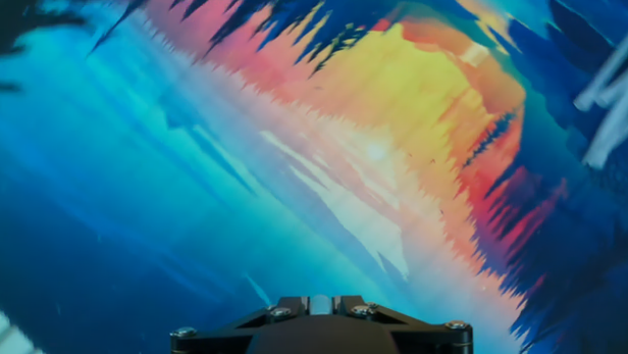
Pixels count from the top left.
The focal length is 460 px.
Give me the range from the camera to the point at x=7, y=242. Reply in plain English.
Depth: 21.6 in.
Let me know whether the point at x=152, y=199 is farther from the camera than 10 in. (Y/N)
Y
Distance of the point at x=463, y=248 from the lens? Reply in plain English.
It's roughly 21.2 in from the lens.
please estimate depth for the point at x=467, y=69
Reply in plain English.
About 21.9 in.
